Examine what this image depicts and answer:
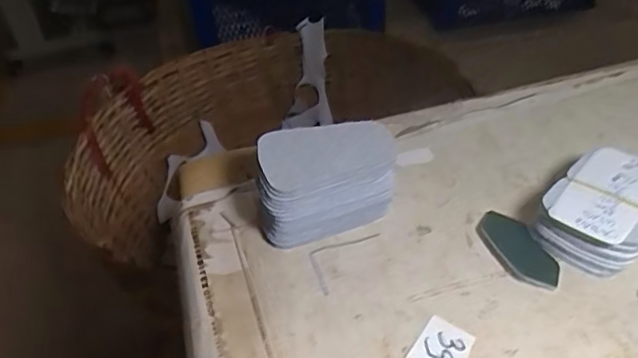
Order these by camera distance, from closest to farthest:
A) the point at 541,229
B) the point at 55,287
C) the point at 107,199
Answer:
the point at 541,229
the point at 107,199
the point at 55,287

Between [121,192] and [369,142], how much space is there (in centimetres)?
84.6

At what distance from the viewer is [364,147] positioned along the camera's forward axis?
0.410 metres

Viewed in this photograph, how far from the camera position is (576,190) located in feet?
1.328

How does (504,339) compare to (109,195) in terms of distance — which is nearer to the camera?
(504,339)

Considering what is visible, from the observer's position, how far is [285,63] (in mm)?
1304

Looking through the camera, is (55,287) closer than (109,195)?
No

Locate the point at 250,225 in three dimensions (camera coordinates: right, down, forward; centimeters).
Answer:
(-5.8, 4.0, 45.7)

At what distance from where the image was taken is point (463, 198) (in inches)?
17.85

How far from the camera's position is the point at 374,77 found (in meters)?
1.272

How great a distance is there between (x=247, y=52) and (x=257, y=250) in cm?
92.0

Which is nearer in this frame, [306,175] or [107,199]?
[306,175]

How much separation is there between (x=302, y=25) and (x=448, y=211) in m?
0.921

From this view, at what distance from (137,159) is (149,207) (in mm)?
115

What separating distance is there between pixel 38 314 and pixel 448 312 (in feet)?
6.706

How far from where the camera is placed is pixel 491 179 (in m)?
0.469

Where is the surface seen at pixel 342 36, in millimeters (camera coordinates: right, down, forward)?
(54, -326, 1235)

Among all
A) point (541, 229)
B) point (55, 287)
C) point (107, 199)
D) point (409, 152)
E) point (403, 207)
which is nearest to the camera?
point (541, 229)

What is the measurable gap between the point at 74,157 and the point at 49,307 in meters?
1.274

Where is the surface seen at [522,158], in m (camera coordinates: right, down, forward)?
(0.182, -0.018, 0.484)

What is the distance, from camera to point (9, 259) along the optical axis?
1.974 metres

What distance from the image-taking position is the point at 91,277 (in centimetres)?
200.8

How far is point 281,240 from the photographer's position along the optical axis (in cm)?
42.0
